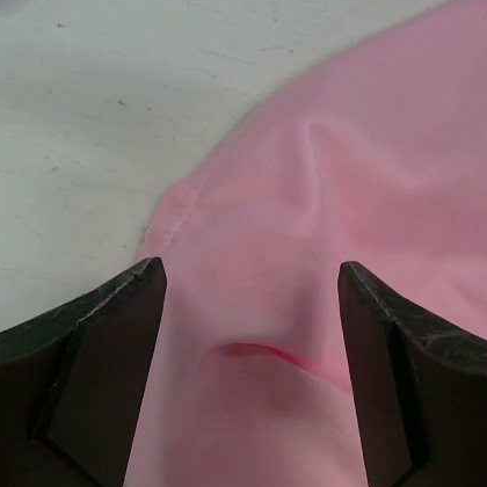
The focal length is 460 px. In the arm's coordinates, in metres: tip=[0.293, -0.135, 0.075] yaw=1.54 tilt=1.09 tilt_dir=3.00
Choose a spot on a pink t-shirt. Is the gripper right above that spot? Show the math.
Pink t-shirt: pixel (462, 157)
Spot straight below the gripper: (232, 279)
Offset right in the picture ≈ 0.114 m
Offset up in the picture ≈ 0.061 m
Picture right, in the arm's axes = (cos(yaw), sin(yaw)) = (cos(1.54), sin(1.54)) = (0.031, 1.000)
Picture up, in the arm's axes = (-sin(yaw), cos(yaw)) = (-1.000, 0.031)
Move = offset right × picture right + offset up × picture up = 0.114 × (0.031, 1.000) + 0.061 × (-1.000, 0.031) = (-0.057, 0.116) m
Goal = tip + move = (0.293, -0.135) + (-0.057, 0.116) = (0.236, -0.019) m
Distance to move = √((-0.057)² + 0.116²) = 0.129 m
Lined up (within 0.02 m)? 0.129 ≥ 0.02, so no
